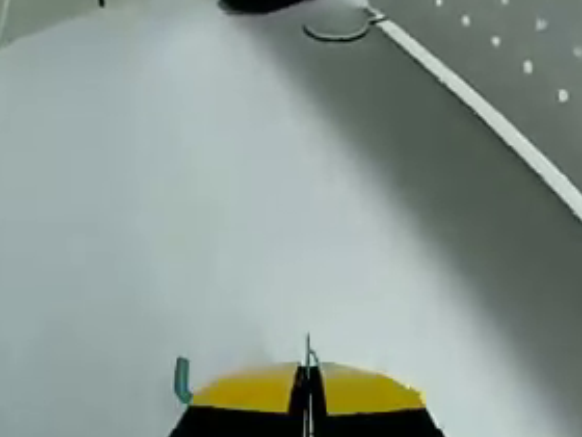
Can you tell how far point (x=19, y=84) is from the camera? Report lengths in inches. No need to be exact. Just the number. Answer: 12
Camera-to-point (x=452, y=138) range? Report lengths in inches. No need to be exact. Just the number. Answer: 9
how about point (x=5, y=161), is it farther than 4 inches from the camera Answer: yes
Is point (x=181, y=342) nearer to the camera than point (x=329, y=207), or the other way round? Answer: point (x=181, y=342)
